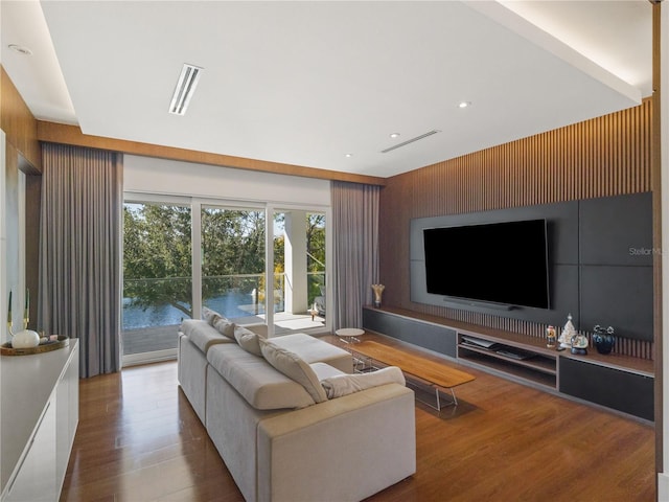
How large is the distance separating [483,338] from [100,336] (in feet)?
14.2

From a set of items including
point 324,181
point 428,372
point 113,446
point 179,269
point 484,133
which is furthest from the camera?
point 324,181

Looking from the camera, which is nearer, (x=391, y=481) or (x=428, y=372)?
(x=391, y=481)

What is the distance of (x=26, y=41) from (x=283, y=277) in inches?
153

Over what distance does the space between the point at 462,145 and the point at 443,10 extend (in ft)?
8.21

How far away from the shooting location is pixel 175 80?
2.62 metres

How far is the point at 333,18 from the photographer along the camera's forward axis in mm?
1921

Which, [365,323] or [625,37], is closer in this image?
[625,37]

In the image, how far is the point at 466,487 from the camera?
210cm

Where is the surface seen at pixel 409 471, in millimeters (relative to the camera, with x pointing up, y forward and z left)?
(-1322, 2162, -449)

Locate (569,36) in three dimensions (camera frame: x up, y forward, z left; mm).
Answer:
(1454, 2436, -1589)

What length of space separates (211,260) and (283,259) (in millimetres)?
1126

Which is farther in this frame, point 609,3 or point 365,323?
point 365,323

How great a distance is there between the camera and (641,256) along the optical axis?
3127 mm

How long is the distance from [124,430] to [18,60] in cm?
283

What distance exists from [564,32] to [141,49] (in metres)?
2.74

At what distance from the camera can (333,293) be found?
5.99m

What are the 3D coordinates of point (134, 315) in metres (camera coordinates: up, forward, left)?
(-0.79, 4.43, 2.47)

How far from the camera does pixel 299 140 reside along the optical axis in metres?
4.04

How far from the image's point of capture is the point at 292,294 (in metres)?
5.71

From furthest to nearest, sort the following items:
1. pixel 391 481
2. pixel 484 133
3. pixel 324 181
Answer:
pixel 324 181 > pixel 484 133 > pixel 391 481

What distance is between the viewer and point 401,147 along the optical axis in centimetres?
430

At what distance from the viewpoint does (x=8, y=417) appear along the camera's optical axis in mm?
1433
